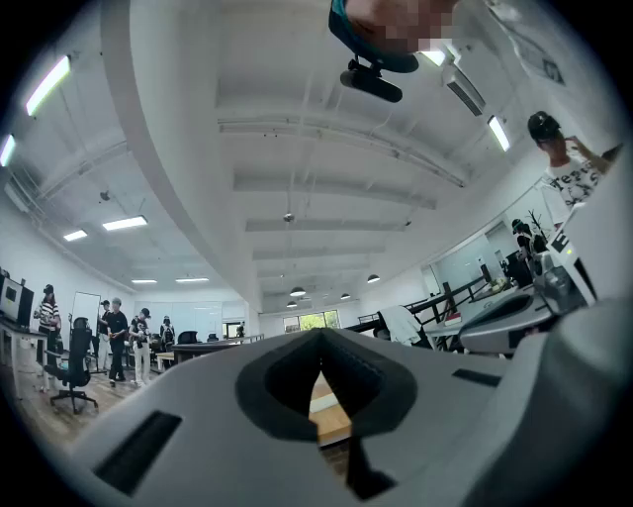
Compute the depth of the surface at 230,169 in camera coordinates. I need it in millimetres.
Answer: 2191
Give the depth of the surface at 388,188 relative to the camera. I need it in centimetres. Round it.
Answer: 313
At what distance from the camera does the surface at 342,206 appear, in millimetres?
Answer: 3543
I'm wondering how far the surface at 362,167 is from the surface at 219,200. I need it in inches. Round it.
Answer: 103
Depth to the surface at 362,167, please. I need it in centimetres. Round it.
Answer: 259
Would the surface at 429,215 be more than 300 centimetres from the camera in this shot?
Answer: Yes.
